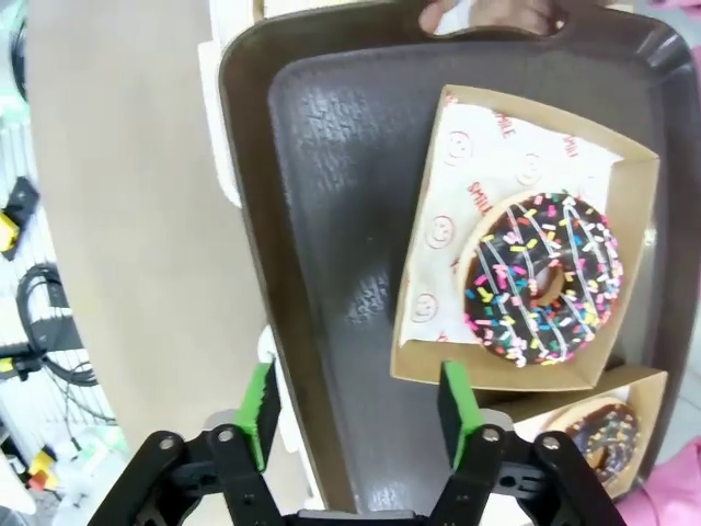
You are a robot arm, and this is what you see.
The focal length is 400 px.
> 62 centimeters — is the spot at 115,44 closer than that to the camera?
Yes.
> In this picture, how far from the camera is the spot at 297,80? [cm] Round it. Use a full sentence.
The distance between the lens and the spot at 297,80 is 19 centimeters.
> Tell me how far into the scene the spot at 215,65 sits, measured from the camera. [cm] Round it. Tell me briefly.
The spot at 215,65 sits 32 centimeters from the camera.
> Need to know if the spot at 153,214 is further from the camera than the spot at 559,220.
Yes.
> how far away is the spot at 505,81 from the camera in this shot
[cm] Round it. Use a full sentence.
From where the picture was taken, the spot at 505,81 is about 19 centimeters away.
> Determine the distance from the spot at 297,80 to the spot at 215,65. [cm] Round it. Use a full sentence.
A straight line from the spot at 297,80 to the spot at 215,65 would be 19 centimeters long.
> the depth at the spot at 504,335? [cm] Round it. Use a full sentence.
The camera sees the spot at 504,335 at a depth of 19 centimeters.
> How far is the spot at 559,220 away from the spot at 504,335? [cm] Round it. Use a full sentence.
The distance from the spot at 559,220 to the spot at 504,335 is 6 centimeters.
